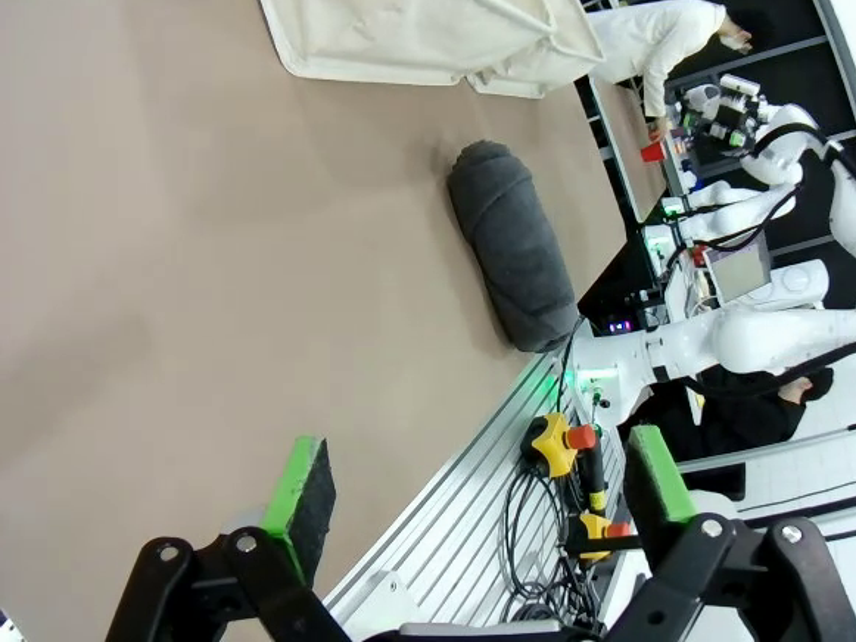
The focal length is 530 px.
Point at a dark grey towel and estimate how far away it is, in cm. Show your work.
Position in the image: (503, 221)
Endpoints: (478, 260), (551, 231)
Size in pixels = sqrt((551 - 478)**2 + (260 - 231)**2) = 79 px
Physical size ~ 7.5 cm
Distance from the camera = focal length * physical size / size in pixels = 530 * 7.5 / 79 = 50.3 cm
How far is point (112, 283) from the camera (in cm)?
21.2
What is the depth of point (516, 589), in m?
0.682
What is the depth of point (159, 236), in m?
0.241
